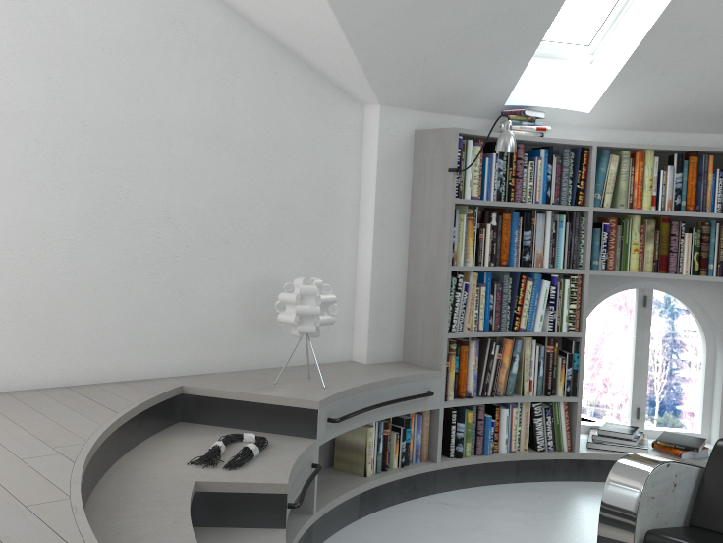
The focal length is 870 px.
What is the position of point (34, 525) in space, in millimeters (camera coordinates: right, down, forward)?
(-857, 666, 2338)

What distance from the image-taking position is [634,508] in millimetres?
3249

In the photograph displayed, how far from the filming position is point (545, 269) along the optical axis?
515 centimetres

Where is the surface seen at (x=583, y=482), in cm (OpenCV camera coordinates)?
(134, 127, 528)

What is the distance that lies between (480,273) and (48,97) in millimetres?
2535

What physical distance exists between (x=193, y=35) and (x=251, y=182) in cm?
79

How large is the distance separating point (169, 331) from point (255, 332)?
19.7 inches

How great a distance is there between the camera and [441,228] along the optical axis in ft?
16.0

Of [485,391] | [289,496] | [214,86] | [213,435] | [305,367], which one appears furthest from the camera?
[485,391]

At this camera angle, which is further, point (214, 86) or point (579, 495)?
point (579, 495)

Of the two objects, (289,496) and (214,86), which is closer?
(289,496)

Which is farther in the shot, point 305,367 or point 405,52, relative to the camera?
point 305,367

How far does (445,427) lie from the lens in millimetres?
5074

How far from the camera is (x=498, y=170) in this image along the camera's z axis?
5017 millimetres

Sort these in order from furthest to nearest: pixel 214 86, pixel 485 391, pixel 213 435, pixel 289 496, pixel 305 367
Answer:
pixel 485 391
pixel 305 367
pixel 214 86
pixel 213 435
pixel 289 496

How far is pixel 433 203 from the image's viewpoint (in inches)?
194

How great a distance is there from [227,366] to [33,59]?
5.80ft

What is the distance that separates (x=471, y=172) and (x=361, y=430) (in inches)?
61.1

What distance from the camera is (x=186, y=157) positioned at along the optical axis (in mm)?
4308

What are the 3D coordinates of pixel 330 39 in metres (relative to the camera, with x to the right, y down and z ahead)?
(-0.15, -1.16, 4.32)

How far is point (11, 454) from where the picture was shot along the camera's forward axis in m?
2.95

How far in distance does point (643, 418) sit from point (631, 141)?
12.3 feet

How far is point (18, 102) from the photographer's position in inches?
149
